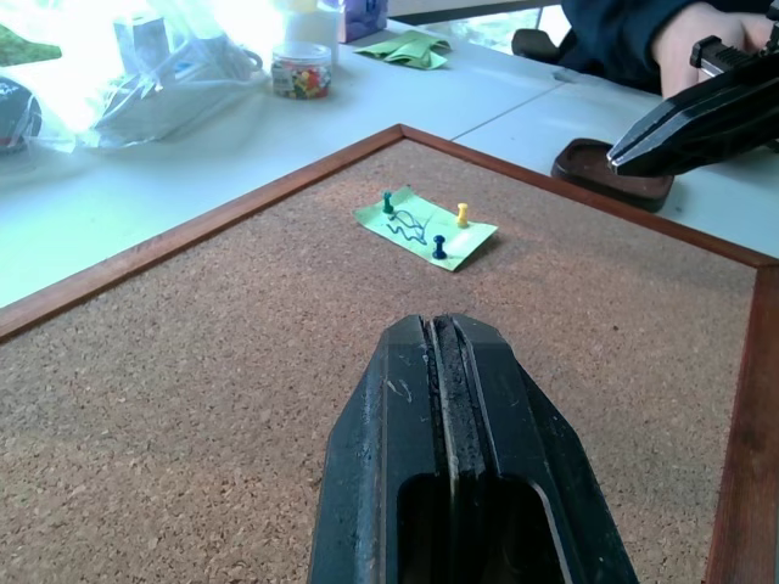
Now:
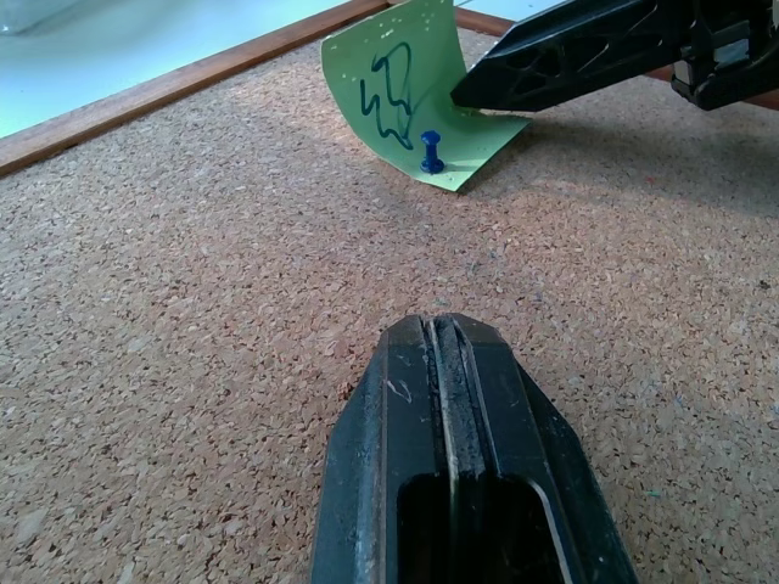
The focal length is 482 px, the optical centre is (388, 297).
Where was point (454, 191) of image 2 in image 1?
[452, 270]
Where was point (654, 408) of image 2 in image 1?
[550, 381]
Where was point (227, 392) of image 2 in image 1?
[343, 366]
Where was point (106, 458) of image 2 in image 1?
[291, 391]
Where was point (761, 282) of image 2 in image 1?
[615, 326]
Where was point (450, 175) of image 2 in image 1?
[450, 261]
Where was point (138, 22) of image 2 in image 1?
[233, 139]
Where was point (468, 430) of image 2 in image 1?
on the gripper
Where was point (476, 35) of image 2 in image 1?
[464, 164]
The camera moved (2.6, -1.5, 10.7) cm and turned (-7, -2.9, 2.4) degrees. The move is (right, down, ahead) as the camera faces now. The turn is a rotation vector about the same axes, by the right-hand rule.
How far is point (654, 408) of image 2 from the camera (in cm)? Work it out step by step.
In image 1: (550, 381)
Lens distortion: small
Corrected for the turn = (550, 381) rotated by (7, 2.9, -2.4) degrees = (578, 315)
Shift in y = 315 - 408 = -93 px
Pixels from centre = 315 - 297 = 18 px
Depth = (focal length * move down - pixels from centre * move ahead) / shift = (482 * (-1.5) - 18 * 10.7) / (-93) = (-723 - 192.6) / (-93) = -915.6 / (-93) = 9.8 cm
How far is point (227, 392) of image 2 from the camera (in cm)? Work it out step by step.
In image 1: (343, 366)
Lens distortion: small
Corrected for the turn = (343, 366) rotated by (7, 2.9, -2.4) degrees = (370, 308)
Shift in x = 370 - 227 = 143 px
Pixels from centre = 370 - 388 = -18 px
Depth = (focal length * move right - pixels from centre * move ahead) / shift = (482 * 2.6 - (-18) * 10.7) / 143 = (1253.2 - (-192.6)) / 143 = 1445.8 / 143 = 10.1 cm
